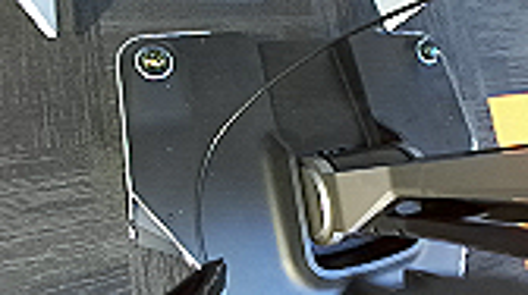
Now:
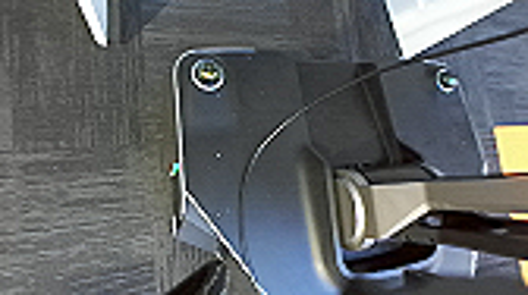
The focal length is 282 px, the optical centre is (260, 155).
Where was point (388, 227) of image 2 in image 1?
[354, 219]
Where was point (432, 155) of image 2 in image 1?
[413, 134]
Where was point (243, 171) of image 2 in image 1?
[199, 166]
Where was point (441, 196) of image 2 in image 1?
[407, 181]
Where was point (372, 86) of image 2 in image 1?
[347, 64]
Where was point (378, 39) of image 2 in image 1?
[359, 11]
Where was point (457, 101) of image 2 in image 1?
[441, 73]
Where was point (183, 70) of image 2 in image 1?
[127, 59]
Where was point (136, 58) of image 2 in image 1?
[94, 48]
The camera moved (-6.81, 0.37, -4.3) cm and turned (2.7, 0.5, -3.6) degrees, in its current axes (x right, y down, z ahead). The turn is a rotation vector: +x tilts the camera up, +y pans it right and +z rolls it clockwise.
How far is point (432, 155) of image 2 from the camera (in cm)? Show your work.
Match in image 1: (413, 134)
Lens distortion: small
With the camera's turn undone = (413, 134) rotated by (-2.7, -0.5, 3.6) degrees = (410, 157)
Shift in x = 410 - 432 = -22 px
Pixels from centre = 410 - 260 = 150 px
Depth = (focal length · move right - pixels from centre · move ahead) / shift = (282 · (-6.81) - 150 · (-4.3)) / (-22) = (-1920.42 - (-645)) / (-22) = -1275.42 / (-22) = 58.0 cm
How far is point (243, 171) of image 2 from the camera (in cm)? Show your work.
Match in image 1: (199, 166)
Lens distortion: small
With the camera's turn undone = (199, 166) rotated by (-2.7, -0.5, 3.6) degrees = (195, 175)
Shift in x = 195 - 243 = -48 px
Pixels from centre = 195 - 260 = -65 px
Depth = (focal length · move right - pixels from centre · move ahead) / shift = (282 · (-6.81) - (-65) · (-4.3)) / (-48) = (-1920.42 - 279.5) / (-48) = -2199.92 / (-48) = 45.8 cm
